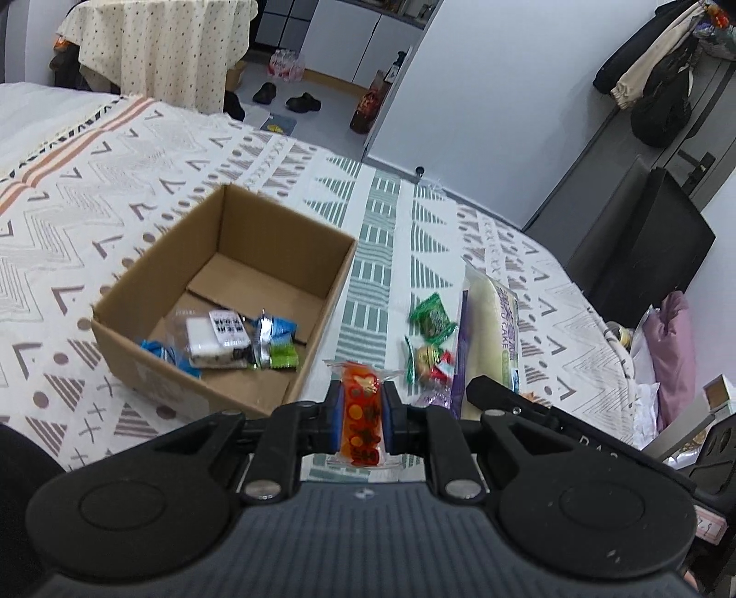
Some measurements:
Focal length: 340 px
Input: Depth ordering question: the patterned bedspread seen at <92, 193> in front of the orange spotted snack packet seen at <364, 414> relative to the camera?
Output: no
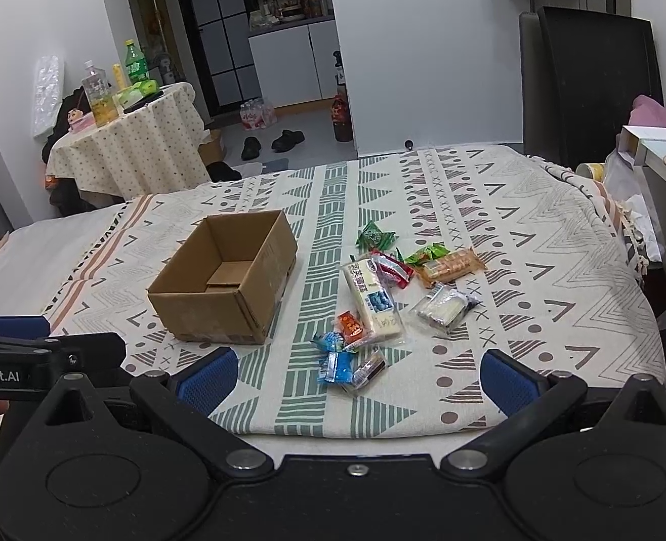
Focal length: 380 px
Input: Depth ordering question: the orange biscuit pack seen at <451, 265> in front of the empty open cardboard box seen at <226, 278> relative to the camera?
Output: yes
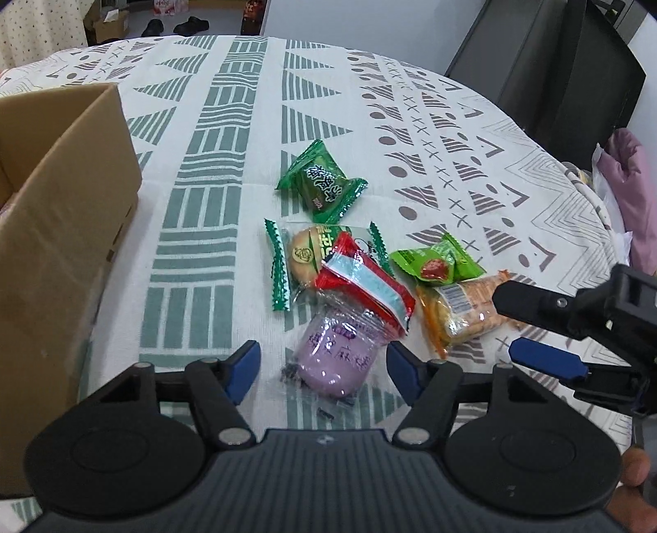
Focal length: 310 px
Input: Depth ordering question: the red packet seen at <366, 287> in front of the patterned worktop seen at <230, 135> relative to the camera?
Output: yes
